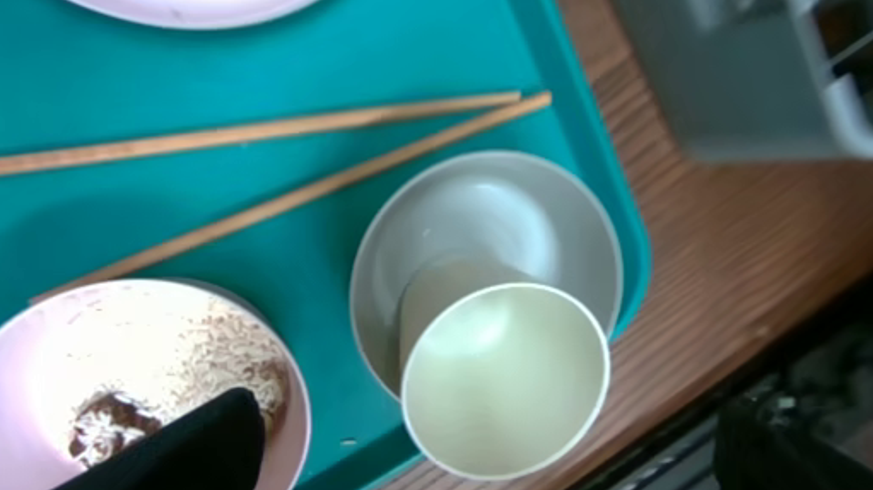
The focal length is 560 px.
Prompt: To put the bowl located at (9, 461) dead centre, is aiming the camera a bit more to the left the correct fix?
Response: yes

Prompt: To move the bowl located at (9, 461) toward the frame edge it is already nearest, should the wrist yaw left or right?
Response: right

